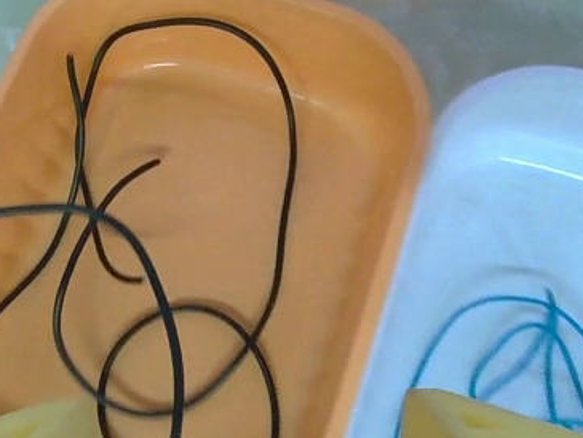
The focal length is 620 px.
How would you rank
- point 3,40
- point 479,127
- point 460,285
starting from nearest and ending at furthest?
point 479,127 → point 460,285 → point 3,40

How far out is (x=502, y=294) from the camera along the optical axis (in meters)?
0.28

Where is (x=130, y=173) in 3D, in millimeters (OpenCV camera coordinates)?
(-75, -21, 285)

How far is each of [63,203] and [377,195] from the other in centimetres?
14.4

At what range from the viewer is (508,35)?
30.8 cm

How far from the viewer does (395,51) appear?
23.0 cm

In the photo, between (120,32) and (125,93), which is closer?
(120,32)

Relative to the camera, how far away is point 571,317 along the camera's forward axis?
10.67 inches

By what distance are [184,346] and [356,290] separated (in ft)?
0.26

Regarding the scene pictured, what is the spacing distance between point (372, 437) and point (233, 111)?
15.5cm

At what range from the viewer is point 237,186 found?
0.28 meters

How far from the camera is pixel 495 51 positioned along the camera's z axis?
1.005 ft

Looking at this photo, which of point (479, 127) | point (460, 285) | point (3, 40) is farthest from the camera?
point (3, 40)

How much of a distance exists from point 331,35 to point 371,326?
4.46 inches

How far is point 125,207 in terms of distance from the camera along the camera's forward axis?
284 mm

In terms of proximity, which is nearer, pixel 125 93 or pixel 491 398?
pixel 491 398

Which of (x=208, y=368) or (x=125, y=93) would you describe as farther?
(x=125, y=93)

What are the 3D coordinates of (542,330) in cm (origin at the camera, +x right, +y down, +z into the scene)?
(10.5, 4.6, 27.3)

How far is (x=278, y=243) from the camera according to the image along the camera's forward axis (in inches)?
10.89

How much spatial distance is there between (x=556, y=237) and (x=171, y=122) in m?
0.18

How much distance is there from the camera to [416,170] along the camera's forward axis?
22.1 centimetres

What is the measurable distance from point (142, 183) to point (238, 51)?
75 mm

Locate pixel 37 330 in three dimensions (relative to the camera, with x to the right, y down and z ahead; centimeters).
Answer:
(-11.3, 4.9, 27.1)
